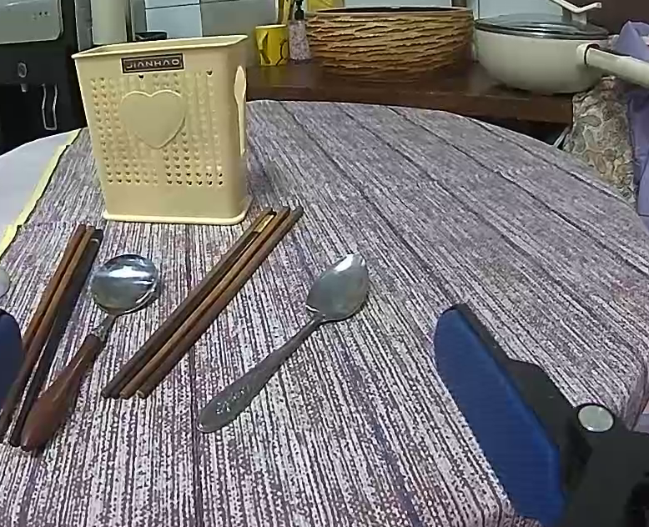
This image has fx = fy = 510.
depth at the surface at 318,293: 0.327 m
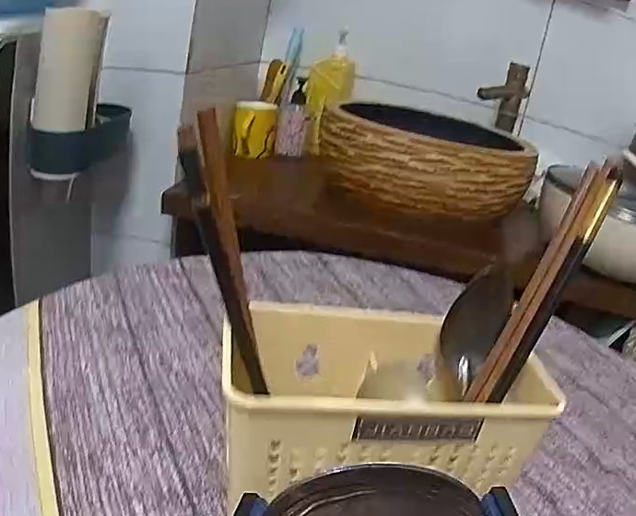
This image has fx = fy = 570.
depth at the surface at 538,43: 1.094 m
